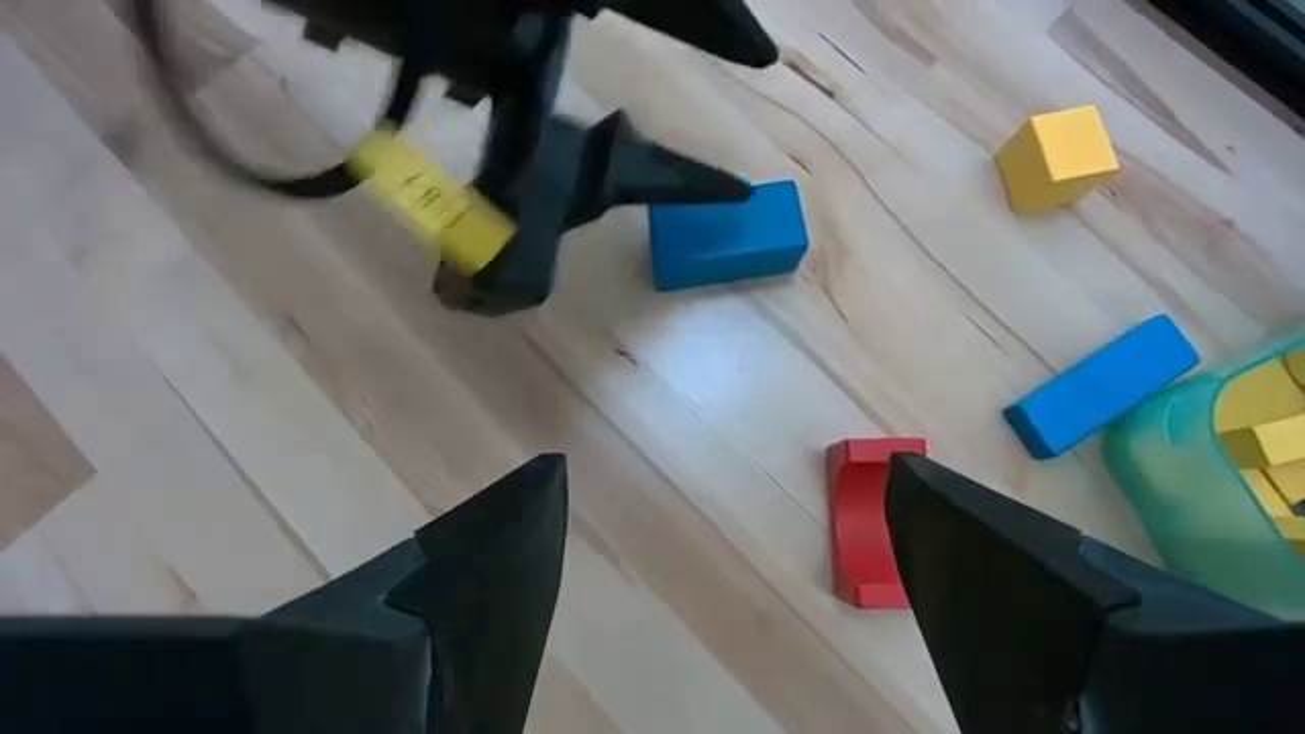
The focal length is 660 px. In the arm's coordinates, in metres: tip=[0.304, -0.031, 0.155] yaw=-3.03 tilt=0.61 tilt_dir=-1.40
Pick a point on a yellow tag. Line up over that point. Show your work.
Yellow tag: at (433, 204)
Spot straight below the gripper: (704, 513)
Gap right in the picture ~ -0.071 m
Gap up in the picture ~ 0.073 m
Picture right, in the arm's axes = (cos(yaw), sin(yaw)) = (cos(-3.03), sin(-3.03)) = (-0.994, -0.111)
Picture up, in the arm's axes = (-sin(yaw), cos(yaw)) = (0.111, -0.994)
Move = gap right * picture right + gap up * picture up = -0.071 * (-0.994, -0.111) + 0.073 * (0.111, -0.994) = (0.079, -0.065) m
Goal = tip + move = (0.304, -0.031) + (0.079, -0.065) = (0.383, -0.096) m
Distance to move = sqrt(0.079**2 + (-0.065)**2) = 0.102 m
Already lined up (within 0.02 m)? 0.102 >= 0.02, so no
